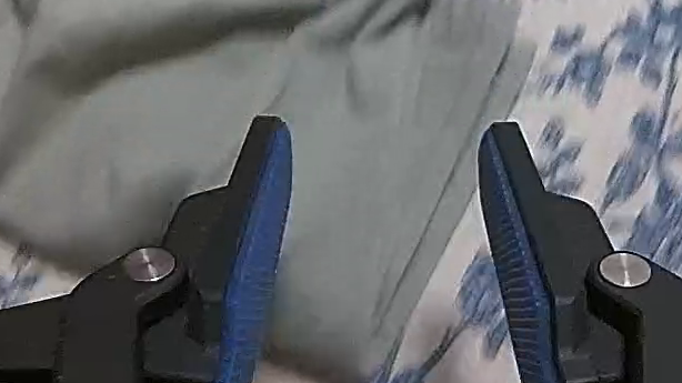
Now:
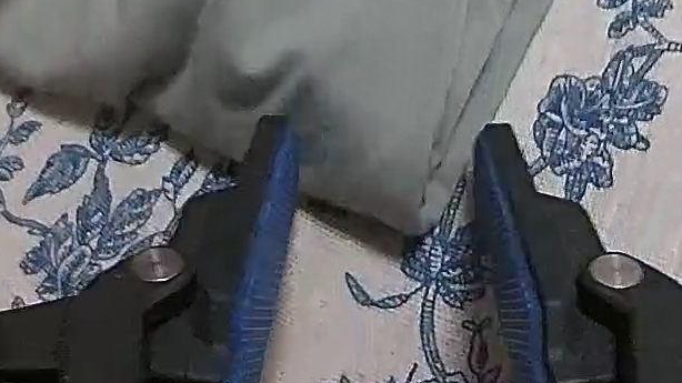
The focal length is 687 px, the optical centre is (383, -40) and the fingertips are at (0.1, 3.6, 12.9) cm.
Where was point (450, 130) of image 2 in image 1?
[387, 304]
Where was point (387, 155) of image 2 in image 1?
[335, 324]
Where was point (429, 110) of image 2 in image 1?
[369, 287]
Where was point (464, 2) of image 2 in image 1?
[401, 192]
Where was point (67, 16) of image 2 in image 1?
[63, 189]
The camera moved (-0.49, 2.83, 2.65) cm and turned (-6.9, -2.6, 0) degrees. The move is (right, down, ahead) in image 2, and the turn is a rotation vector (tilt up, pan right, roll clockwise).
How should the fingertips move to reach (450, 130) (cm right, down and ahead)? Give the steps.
In image 1: (387, 304)
Lens distortion: too large to triangulate
Depth by eye ~ 12.7 cm
Right of the camera = (x - centre x) * depth / focal length = (450 - 383) * 12.7 / 687 = 1.2 cm
Down from the camera = (y - centre y) * depth / focal length = (130 - (-40)) * 12.7 / 687 = 3.1 cm
From the fingertips = (right, down, depth) - fingertips = (1.2, 3.1, 12.7) - (0.1, 3.6, 12.9) = (1.1, -0.5, -0.2) cm
If I closed now, would that point be between the fingertips? yes
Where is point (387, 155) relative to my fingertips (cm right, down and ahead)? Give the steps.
In image 1: (335, 324)
Lens distortion: too large to triangulate
Depth by eye ~ 11.6 cm
Right of the camera = (x - centre x) * depth / focal length = (387 - 383) * 11.6 / 687 = 0.1 cm
Down from the camera = (y - centre y) * depth / focal length = (155 - (-40)) * 11.6 / 687 = 3.3 cm
From the fingertips = (right, down, depth) - fingertips = (0.1, 3.3, 11.6) - (0.1, 3.6, 12.9) = (0.0, -0.3, -1.3) cm
If I closed now, would that point be between the fingertips? yes
